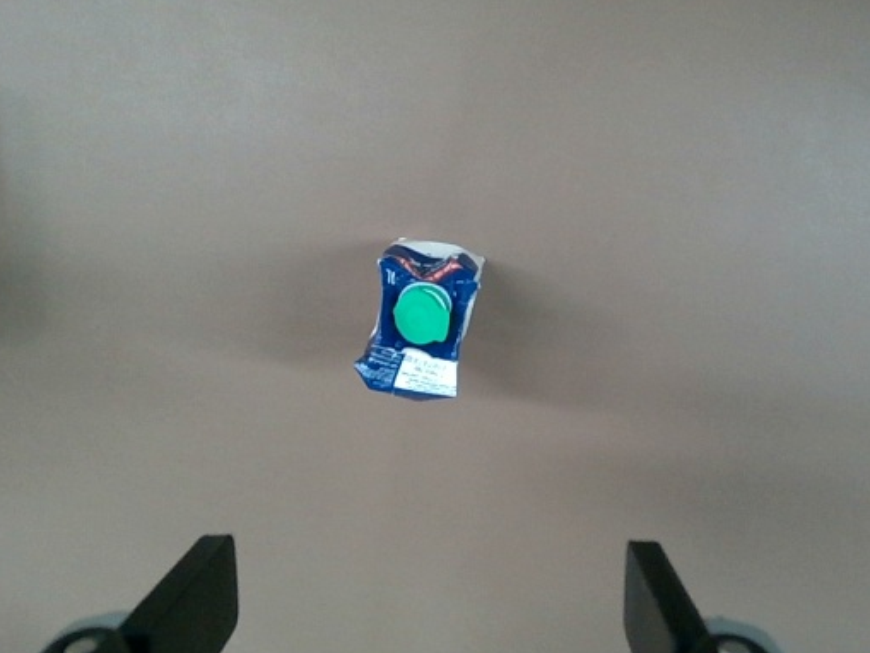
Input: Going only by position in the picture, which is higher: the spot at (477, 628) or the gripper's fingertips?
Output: the gripper's fingertips
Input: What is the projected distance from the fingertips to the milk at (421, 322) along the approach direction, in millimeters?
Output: approximately 207 mm
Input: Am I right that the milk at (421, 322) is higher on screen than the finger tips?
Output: yes
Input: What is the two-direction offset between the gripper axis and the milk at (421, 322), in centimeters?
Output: 2.0 cm left, 3.2 cm up
